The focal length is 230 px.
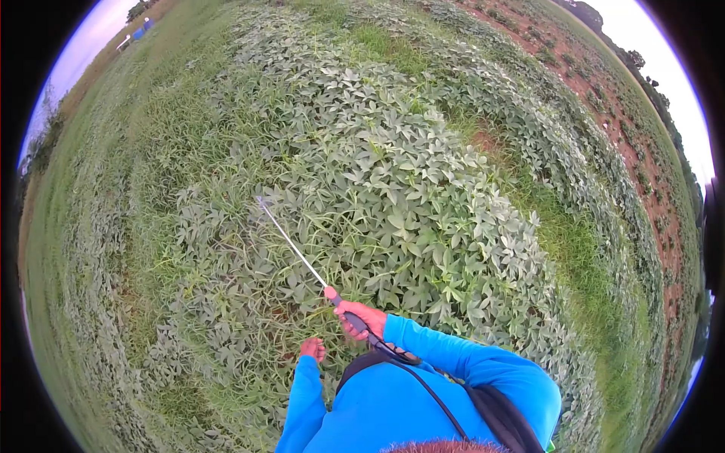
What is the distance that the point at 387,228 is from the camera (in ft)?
3.924

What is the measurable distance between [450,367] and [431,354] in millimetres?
51

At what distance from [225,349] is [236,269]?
444 millimetres

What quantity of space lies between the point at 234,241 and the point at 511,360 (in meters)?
1.300

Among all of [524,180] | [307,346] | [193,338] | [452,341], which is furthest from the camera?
[524,180]

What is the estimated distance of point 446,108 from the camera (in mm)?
1627

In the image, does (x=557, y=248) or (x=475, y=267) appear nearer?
(x=475, y=267)

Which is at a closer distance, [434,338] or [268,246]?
[434,338]

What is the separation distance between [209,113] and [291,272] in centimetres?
147.7

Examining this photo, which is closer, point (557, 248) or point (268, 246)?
point (268, 246)

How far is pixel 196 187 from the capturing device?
117.8cm

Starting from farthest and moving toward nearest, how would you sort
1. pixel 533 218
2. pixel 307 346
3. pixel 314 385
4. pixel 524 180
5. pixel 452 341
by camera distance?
pixel 524 180 > pixel 533 218 > pixel 307 346 > pixel 314 385 > pixel 452 341

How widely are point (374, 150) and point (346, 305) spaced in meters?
0.947

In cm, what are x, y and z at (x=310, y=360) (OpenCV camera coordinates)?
(-17.0, 36.8, 60.6)

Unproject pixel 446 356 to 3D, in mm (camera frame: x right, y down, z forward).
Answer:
(160, 244, 406)

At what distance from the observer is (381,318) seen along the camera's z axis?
459 millimetres

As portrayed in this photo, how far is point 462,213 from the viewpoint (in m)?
1.213

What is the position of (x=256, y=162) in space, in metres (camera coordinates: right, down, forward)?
(-0.701, -0.467, 1.287)

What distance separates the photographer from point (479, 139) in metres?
1.619

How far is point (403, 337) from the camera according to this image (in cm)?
44.6

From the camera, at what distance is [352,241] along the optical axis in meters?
1.149

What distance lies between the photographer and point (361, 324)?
46.4cm

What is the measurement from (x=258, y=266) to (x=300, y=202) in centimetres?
42.7
